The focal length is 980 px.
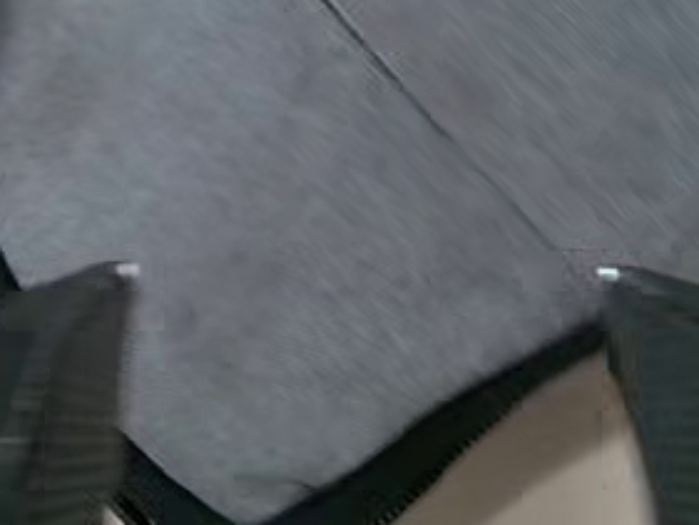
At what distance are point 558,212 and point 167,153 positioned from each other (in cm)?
6.8

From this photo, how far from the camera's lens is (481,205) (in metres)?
0.14

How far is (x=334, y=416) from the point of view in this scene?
0.14m

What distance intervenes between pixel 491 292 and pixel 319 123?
4.0cm

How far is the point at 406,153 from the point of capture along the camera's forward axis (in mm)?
144

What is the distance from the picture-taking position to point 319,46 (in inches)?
6.21

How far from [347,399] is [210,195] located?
4.1 centimetres

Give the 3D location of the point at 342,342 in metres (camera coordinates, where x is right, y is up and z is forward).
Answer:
(-0.001, -0.011, 0.142)

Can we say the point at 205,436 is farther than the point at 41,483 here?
Yes

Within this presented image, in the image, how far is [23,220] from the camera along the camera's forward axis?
6.93 inches

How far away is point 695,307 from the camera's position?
92mm

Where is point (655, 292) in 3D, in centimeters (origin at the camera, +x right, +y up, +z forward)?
(3.1, -0.3, 10.2)

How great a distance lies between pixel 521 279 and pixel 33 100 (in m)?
0.10

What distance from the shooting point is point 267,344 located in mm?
147

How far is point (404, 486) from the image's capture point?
0.15 m

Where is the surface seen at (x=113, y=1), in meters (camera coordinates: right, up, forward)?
(-0.045, 0.050, 0.181)

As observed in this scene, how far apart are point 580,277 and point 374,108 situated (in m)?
0.04

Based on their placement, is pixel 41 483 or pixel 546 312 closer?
pixel 41 483

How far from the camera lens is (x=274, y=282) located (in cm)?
14.8

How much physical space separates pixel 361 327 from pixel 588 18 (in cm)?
5.5
